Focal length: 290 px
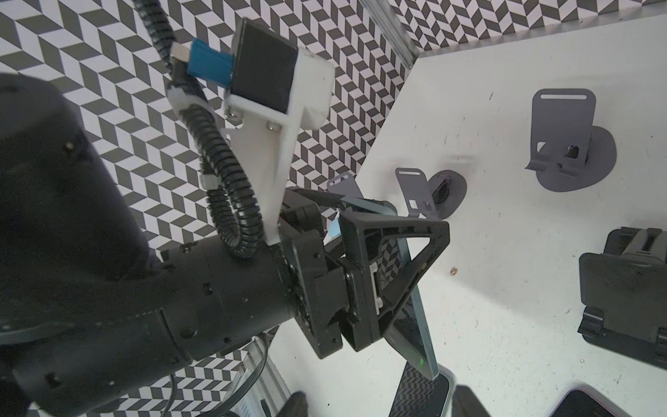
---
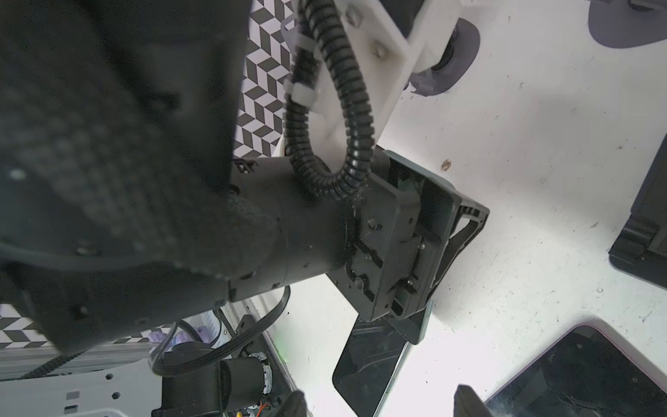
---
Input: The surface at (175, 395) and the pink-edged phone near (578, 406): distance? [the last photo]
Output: about 376 millimetres
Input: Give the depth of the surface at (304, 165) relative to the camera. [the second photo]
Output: about 121 millimetres
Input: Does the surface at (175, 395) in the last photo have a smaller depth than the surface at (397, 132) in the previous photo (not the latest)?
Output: yes
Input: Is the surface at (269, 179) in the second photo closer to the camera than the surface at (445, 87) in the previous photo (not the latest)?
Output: yes
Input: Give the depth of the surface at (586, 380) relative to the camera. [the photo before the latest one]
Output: about 235 millimetres
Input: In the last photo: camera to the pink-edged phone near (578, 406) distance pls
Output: about 172 millimetres
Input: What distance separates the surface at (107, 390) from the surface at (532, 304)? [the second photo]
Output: about 390 millimetres
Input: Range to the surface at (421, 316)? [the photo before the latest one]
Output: about 198 millimetres
